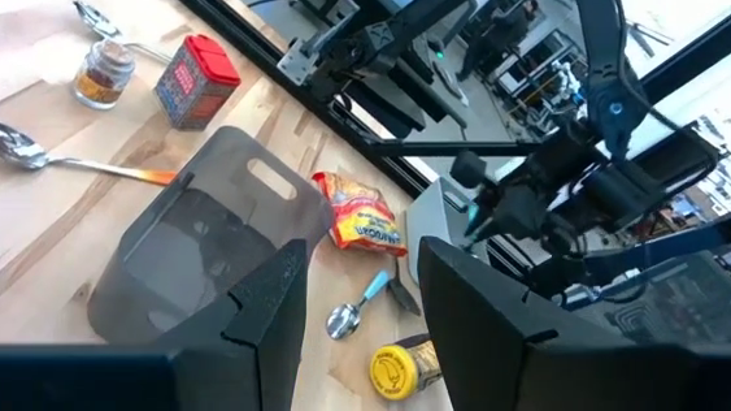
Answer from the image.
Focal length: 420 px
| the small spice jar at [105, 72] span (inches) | 2.6 |
